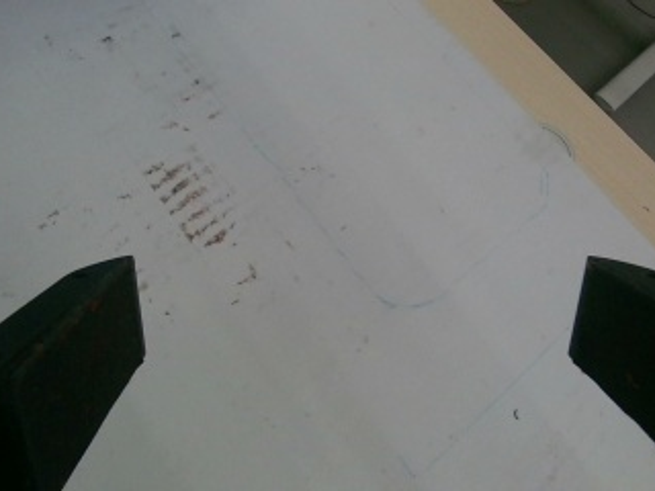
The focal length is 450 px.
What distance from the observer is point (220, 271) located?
0.29 metres

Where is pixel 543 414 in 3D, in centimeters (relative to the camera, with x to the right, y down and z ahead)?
(13.8, 10.8, 28.9)

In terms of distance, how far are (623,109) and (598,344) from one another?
1458mm

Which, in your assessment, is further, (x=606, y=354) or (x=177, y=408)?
(x=177, y=408)

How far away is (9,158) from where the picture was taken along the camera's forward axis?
288 millimetres

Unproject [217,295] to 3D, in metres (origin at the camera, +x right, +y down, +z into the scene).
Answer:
(-0.070, 0.032, 0.280)

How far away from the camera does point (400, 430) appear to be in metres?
0.27

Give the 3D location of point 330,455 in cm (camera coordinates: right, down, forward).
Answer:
(0.2, 12.3, 26.0)

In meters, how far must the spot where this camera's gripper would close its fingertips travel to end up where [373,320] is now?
0.18

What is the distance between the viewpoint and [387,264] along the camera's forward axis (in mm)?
306

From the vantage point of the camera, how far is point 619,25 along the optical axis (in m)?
1.41

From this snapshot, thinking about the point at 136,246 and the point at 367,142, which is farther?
the point at 367,142

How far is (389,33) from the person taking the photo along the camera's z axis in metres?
0.38

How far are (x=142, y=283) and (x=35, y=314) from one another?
0.22 meters

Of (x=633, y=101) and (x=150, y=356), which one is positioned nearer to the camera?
(x=150, y=356)

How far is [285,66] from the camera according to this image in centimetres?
34.8

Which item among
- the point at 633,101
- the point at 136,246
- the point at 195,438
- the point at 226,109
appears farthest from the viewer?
the point at 633,101

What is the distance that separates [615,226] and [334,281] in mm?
224

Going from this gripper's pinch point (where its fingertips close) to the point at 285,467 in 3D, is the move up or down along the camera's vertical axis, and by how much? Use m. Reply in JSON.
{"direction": "down", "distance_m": 0.120}

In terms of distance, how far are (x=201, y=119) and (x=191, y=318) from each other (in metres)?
0.14

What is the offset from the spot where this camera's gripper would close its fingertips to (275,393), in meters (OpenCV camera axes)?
(-0.036, 0.081, 0.154)

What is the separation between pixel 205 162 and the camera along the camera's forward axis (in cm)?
30.9

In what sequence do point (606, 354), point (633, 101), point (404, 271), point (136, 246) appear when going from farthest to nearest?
1. point (633, 101)
2. point (404, 271)
3. point (136, 246)
4. point (606, 354)

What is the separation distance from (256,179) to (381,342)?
5.53 inches

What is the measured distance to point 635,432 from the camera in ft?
0.96

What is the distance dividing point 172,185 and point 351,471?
0.21 m

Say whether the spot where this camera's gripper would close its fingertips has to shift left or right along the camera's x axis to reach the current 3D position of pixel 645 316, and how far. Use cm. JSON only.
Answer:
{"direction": "right", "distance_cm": 5.0}
